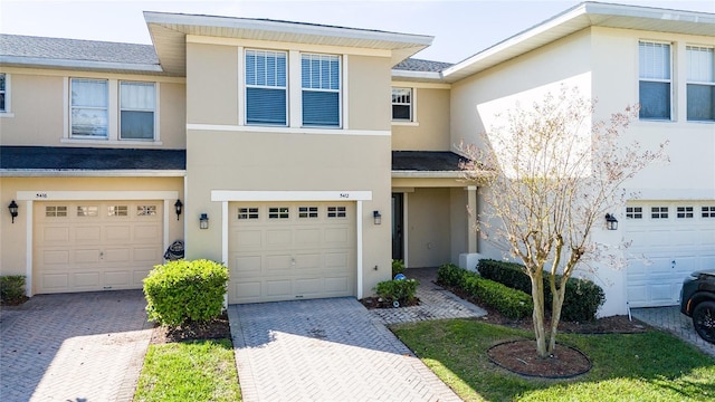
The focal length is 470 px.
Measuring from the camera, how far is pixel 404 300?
35.2ft

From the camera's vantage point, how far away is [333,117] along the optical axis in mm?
11125

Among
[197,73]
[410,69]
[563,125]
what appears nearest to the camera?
[563,125]

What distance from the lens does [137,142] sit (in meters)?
13.0

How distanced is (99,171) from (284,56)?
4.87m

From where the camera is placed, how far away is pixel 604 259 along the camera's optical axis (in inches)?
395

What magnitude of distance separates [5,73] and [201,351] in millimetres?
9939

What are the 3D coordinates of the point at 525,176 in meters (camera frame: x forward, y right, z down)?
(8.05, 2.87, -0.41)

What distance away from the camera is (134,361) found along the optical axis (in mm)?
7438

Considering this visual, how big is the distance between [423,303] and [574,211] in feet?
12.6

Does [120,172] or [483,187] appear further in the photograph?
[483,187]

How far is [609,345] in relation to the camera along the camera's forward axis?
8.21m

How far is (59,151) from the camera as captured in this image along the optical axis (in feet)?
40.1

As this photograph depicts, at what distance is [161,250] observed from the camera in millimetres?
12430

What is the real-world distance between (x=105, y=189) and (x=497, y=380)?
10059 millimetres

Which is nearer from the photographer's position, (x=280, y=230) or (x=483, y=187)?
(x=280, y=230)

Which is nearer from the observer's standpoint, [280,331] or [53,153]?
[280,331]

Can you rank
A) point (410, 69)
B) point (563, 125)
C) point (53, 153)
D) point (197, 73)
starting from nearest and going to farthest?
point (563, 125)
point (197, 73)
point (53, 153)
point (410, 69)

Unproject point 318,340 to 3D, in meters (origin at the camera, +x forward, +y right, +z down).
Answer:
(8.49, -0.69, 2.50)

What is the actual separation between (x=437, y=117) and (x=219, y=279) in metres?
9.10

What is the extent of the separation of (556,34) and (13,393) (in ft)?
38.6

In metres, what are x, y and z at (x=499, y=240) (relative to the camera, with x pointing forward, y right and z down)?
(12.73, 3.84, 1.07)

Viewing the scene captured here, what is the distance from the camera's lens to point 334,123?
1113 cm
